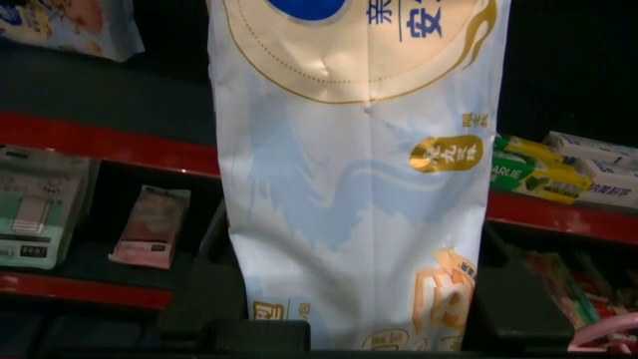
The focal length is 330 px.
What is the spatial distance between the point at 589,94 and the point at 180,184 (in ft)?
3.029

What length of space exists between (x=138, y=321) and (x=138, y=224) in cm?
37.4

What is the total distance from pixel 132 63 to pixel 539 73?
727 mm

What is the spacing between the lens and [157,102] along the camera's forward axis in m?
0.450

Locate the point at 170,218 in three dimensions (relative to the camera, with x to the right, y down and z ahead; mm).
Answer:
(-330, 83, 744)

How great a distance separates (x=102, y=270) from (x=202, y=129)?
45.3 centimetres

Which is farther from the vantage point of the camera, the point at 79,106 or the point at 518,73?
the point at 518,73

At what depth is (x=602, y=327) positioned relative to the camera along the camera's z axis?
0.464 meters

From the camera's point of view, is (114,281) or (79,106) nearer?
(79,106)

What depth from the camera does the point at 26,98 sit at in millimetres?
406

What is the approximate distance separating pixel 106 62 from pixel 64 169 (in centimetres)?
31.8

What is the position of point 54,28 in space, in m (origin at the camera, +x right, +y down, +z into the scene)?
(-0.358, -0.211, 0.448)

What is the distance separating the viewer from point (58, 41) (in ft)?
1.508

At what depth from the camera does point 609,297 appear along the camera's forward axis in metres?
0.840

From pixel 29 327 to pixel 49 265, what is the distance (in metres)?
0.382

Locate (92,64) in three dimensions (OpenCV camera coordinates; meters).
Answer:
(-0.334, -0.176, 0.487)

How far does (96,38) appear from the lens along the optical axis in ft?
1.488

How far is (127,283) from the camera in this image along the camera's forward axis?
0.663m

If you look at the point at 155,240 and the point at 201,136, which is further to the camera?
the point at 155,240

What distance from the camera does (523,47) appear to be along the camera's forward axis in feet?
1.966

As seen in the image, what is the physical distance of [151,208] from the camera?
2.468 ft
